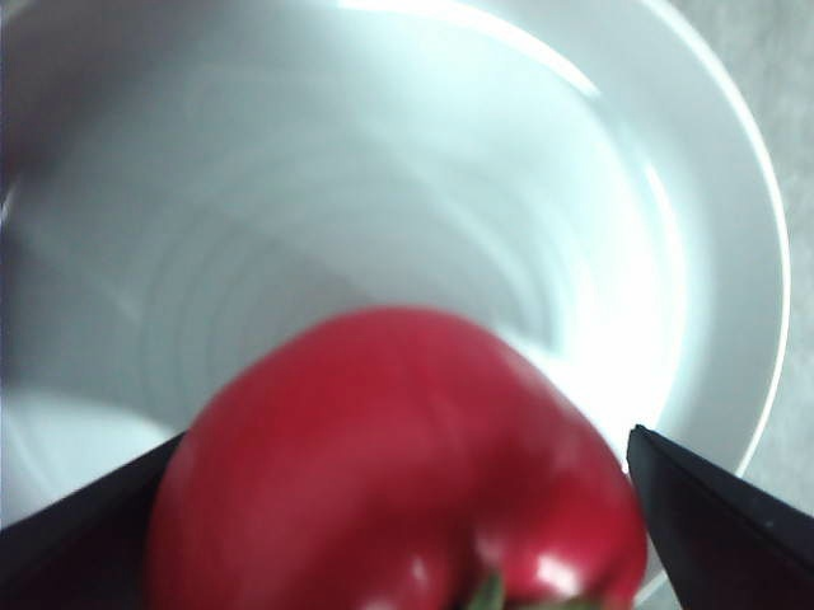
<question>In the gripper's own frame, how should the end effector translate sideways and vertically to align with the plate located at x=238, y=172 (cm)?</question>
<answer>3.7 to the left, 5.5 up</answer>
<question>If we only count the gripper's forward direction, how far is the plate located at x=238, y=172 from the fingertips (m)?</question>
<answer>0.014</answer>
